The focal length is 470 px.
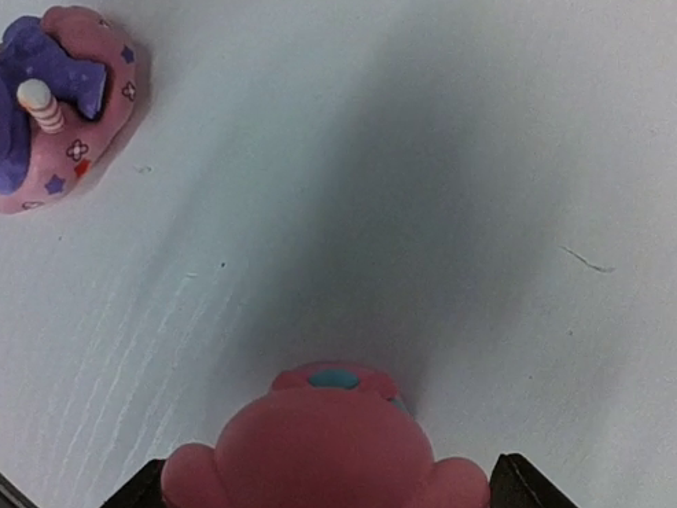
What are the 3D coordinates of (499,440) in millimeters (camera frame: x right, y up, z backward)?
(42, -48, -111)

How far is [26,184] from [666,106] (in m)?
0.185

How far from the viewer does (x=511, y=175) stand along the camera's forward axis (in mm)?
118

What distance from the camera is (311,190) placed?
0.390ft

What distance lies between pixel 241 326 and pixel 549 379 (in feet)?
0.267

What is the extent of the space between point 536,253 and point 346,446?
74 millimetres

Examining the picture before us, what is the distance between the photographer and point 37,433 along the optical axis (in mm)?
115

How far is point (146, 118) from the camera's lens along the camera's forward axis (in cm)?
12.3

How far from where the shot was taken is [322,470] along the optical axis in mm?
67

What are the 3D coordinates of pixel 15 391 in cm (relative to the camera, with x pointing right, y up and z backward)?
(-9.8, -4.2, -11.7)

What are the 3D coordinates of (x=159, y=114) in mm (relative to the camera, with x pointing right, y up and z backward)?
(-50, 39, -122)

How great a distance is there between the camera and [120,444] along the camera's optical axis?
114mm

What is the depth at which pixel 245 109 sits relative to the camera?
122 millimetres

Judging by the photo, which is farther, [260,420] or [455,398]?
[455,398]

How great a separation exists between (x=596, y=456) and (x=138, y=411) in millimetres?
127

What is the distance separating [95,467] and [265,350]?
0.063 m

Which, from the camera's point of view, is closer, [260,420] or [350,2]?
[260,420]

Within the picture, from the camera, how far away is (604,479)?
0.357 feet

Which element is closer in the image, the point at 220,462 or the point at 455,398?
the point at 220,462

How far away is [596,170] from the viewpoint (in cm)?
11.7
